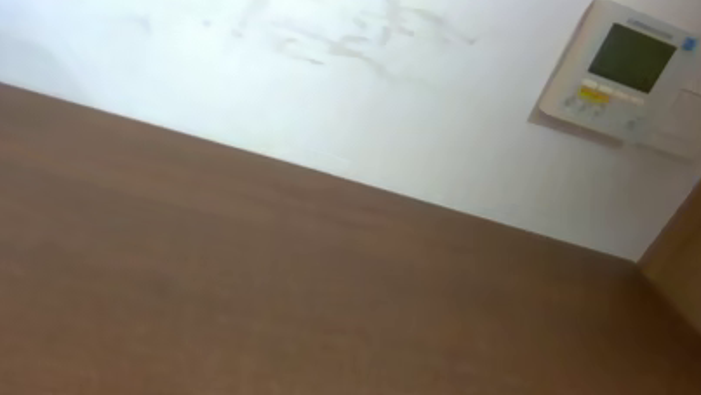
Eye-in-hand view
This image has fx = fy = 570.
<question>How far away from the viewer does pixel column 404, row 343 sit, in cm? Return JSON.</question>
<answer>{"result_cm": 42.0}</answer>
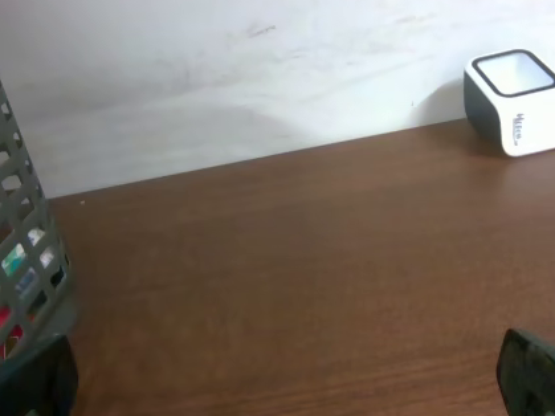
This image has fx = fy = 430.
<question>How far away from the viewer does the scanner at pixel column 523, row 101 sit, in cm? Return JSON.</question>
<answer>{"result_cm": 45.3}</answer>
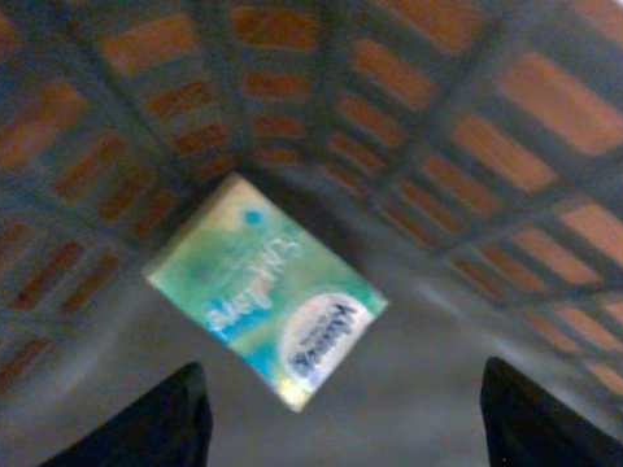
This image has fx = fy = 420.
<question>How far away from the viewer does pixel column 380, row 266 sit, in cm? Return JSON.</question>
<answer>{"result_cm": 17.9}</answer>
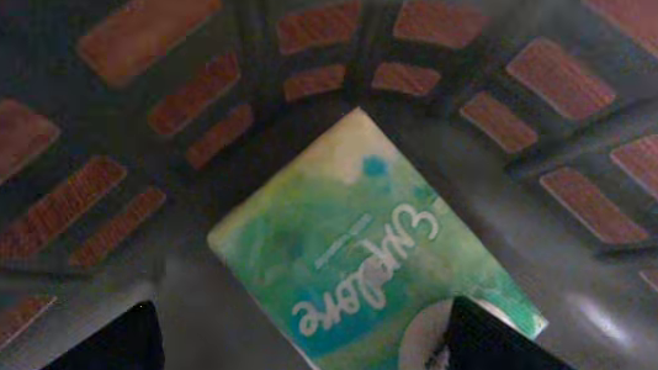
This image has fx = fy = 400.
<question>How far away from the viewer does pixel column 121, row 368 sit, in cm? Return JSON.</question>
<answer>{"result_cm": 7.4}</answer>
